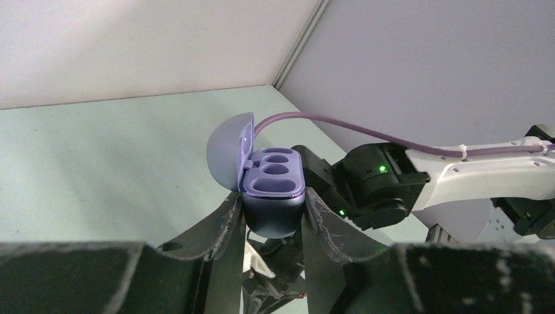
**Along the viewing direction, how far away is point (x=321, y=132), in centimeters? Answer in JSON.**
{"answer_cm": 95.1}

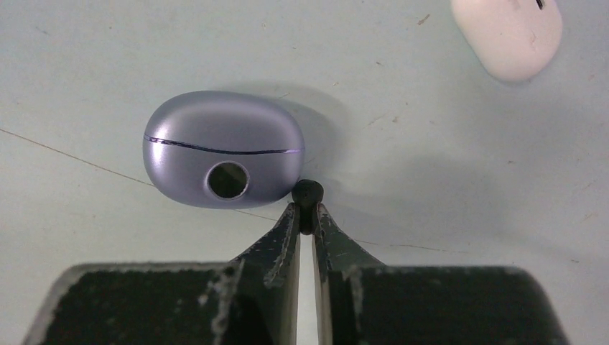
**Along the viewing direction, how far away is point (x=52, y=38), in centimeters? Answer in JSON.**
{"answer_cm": 11.2}

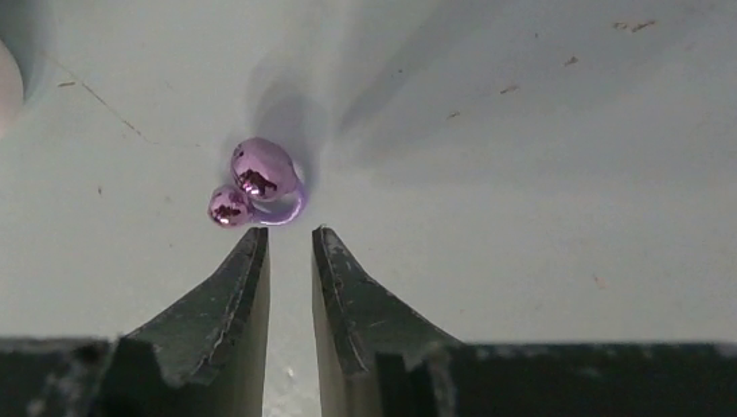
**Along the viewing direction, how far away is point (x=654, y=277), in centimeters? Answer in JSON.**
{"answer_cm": 15.9}

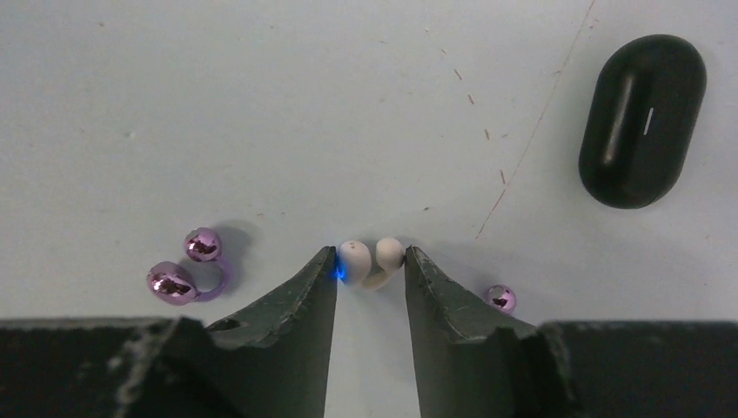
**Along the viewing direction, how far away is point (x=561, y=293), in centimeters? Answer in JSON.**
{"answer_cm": 17.2}

